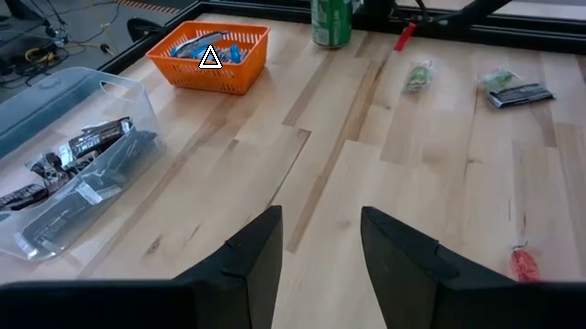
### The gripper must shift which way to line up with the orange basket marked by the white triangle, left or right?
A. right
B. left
B.

